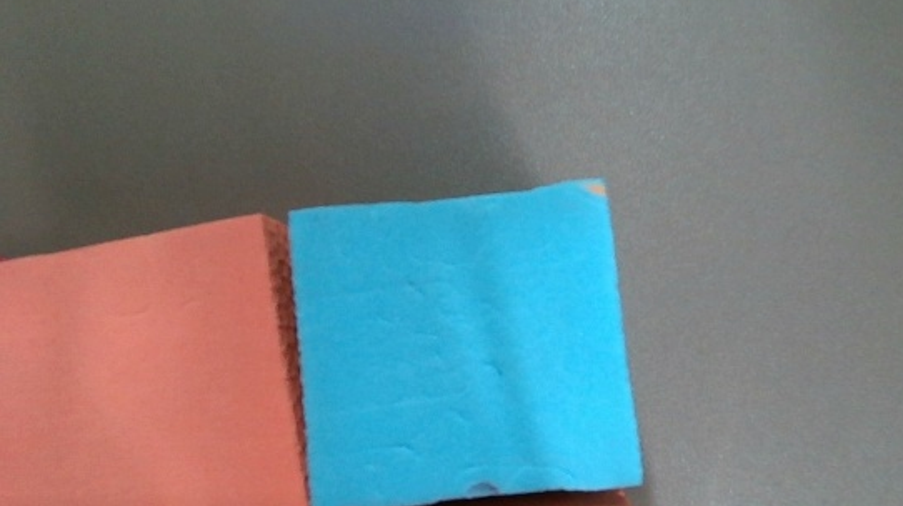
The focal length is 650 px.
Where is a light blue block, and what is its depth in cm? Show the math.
Pixel: (462, 332)
Endpoints: (302, 365), (622, 332)
Span in the image = √((622 - 302)² + (365 - 332)²) = 322 px
True span ≈ 5.9 cm
Distance from the camera = focal length × true span / span in the image = 650 × 5.9 / 322 = 11.9 cm
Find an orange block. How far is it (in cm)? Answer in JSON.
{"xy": [152, 423], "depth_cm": 11.6}
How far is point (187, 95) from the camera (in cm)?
19.0
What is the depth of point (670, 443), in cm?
17.9
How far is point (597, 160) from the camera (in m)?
0.19
